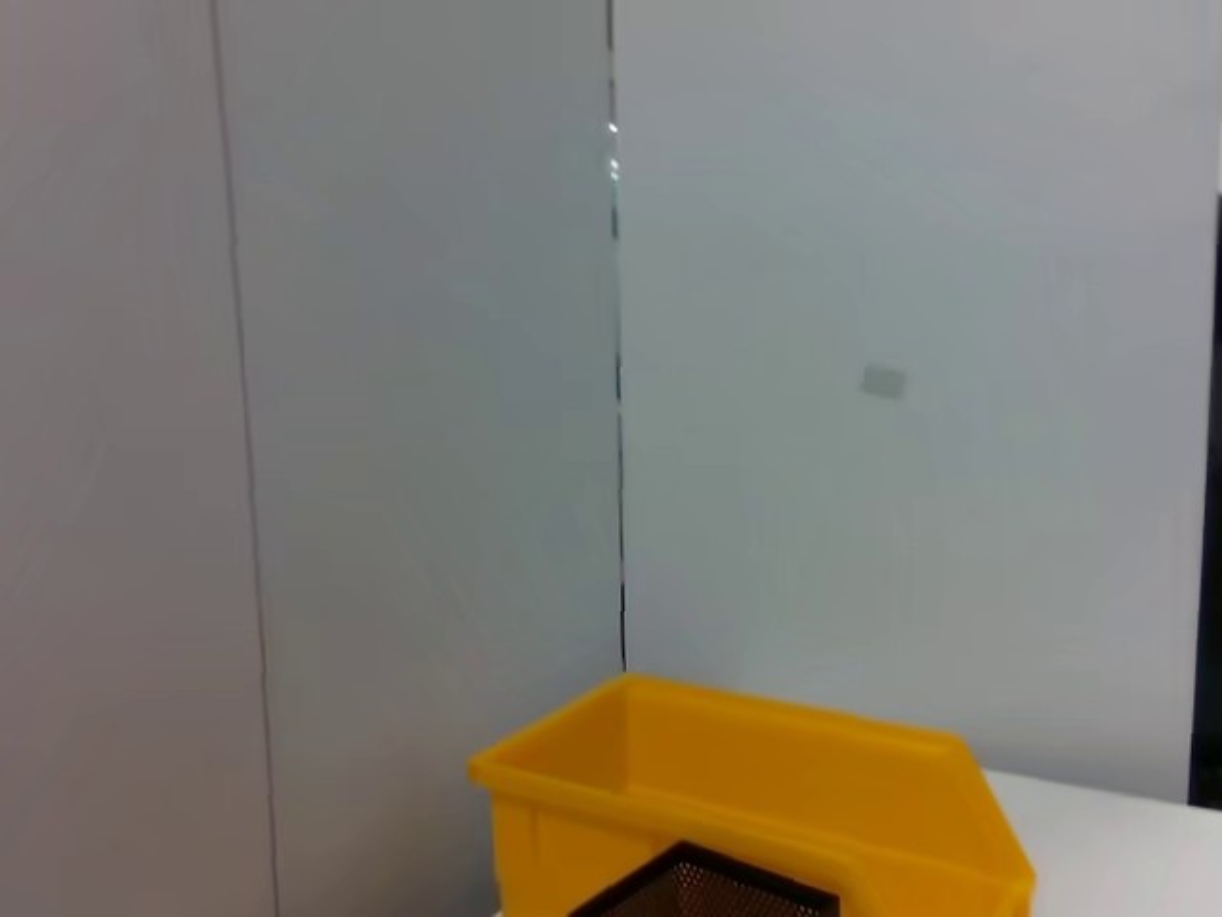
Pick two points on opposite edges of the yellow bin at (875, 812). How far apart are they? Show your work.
Real size ≈ 22.8 cm
Edges: (491, 795), (991, 795)
Size in the image = 991 - 491 = 500 px
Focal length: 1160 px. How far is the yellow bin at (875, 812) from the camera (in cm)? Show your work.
Depth = focal length × real size / size in the image = 1160 × 22.8 / 500 = 52.9 cm
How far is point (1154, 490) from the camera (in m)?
0.770
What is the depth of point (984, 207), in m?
0.789
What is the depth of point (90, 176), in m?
0.453
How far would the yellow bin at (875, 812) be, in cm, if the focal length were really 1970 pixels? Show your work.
Depth = focal length × real size / size in the image = 1970 × 22.8 / 500 = 89.8 cm
